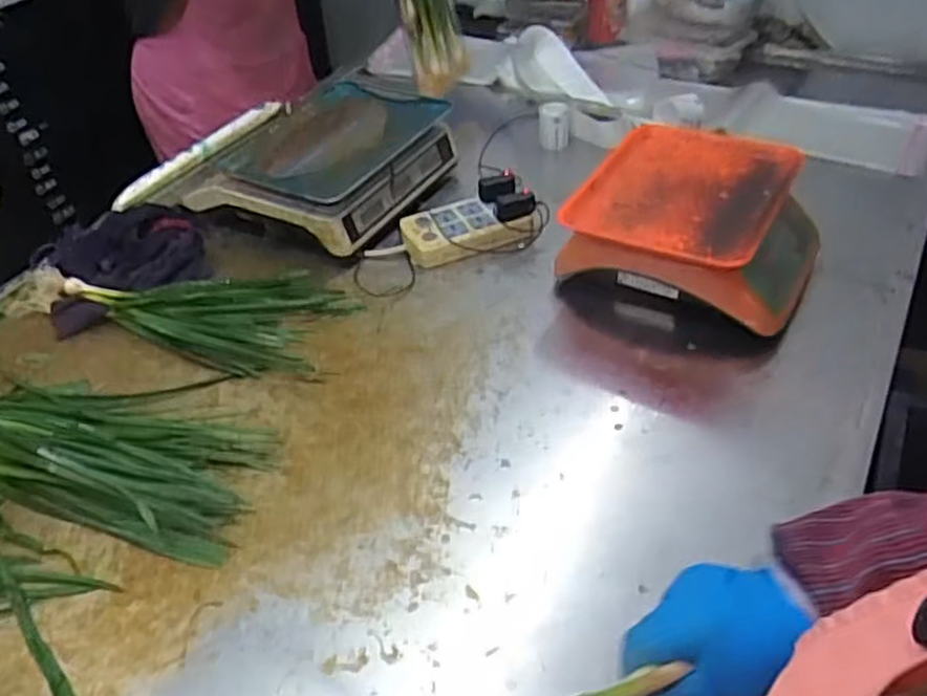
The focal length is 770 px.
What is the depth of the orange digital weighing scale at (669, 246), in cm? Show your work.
Opposite edges: (561, 246), (821, 244)
Real size ≈ 34.1 cm
Size in the image = sqrt((821 - 561)^2 + (246 - 244)^2) = 260 px
Distance from the camera = focal length * real size / size in the image = 770 * 34.1 / 260 = 101.0 cm
